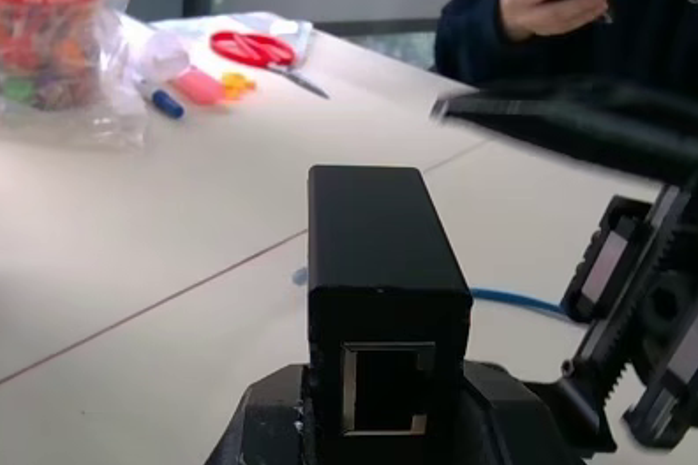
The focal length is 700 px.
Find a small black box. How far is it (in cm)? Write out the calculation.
Pixel: (390, 298)
Edge pixels: (311, 390), (457, 390)
Size in the image = 457 - 311 = 146 px
Actual size ≈ 1.8 cm
Depth = focal length · actual size / size in the image = 700 · 1.8 / 146 = 8.6 cm
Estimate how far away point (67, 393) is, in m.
0.254
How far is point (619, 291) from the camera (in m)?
0.167
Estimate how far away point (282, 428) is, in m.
0.076
